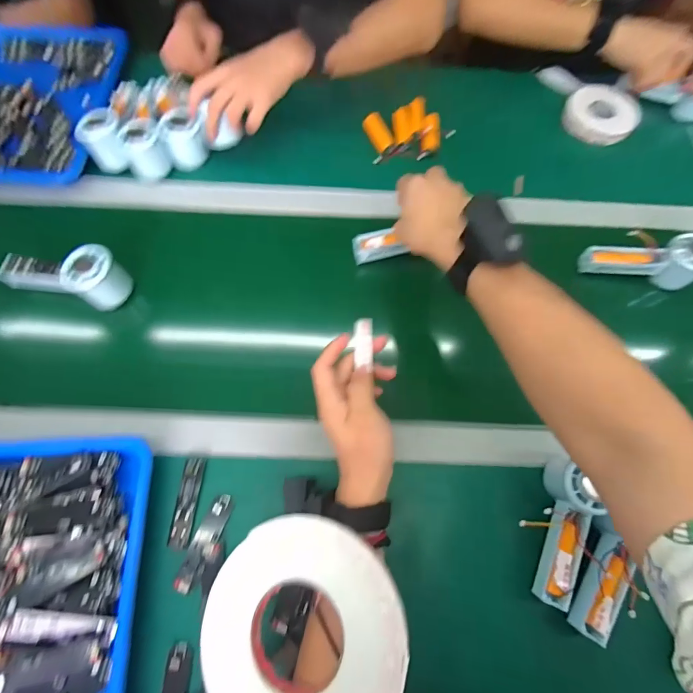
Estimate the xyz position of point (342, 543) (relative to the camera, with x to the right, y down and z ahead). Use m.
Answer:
(-0.003, 0.163, 0.321)

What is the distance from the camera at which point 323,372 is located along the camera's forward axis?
1.214ft

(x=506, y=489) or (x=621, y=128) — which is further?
(x=621, y=128)

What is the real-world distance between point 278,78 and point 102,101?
0.306 meters

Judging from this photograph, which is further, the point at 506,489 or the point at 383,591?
the point at 506,489

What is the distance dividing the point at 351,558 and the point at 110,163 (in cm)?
61.3

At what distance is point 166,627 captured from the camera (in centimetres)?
38.5

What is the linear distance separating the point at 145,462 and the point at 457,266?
0.383 meters

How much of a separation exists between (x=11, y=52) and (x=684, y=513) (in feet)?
3.491

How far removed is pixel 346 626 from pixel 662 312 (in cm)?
127.5

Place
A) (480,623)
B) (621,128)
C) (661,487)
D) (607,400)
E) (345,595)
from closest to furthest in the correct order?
(661,487)
(607,400)
(345,595)
(480,623)
(621,128)

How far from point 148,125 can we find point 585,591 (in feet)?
2.546

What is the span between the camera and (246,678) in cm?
30.7

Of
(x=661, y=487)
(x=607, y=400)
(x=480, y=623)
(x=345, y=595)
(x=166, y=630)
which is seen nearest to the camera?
(x=661, y=487)

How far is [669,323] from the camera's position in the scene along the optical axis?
3.707 feet

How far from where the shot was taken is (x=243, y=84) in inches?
20.86

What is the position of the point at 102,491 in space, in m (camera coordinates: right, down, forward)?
(-0.249, 0.148, 0.394)

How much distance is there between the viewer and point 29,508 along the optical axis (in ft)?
1.256

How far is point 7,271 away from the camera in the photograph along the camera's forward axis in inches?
19.24

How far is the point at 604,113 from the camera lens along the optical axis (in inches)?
25.32

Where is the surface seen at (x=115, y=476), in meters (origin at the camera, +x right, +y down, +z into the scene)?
(-0.246, 0.138, 0.412)

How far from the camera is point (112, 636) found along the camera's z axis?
362 mm

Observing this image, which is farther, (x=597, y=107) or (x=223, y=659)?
(x=597, y=107)
